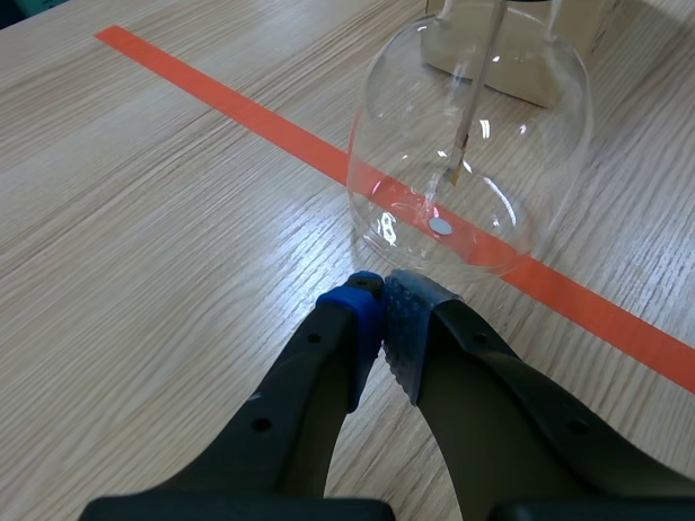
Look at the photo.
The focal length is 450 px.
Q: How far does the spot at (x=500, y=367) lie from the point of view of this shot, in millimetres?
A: 80
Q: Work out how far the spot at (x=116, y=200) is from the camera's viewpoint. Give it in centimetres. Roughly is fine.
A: 23
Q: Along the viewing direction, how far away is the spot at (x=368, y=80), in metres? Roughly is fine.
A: 0.29
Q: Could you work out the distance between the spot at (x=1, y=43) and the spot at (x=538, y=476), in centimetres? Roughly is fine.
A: 42
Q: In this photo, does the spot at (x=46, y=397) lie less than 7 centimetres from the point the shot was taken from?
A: nope
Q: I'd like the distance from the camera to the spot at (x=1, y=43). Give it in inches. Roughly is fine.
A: 13
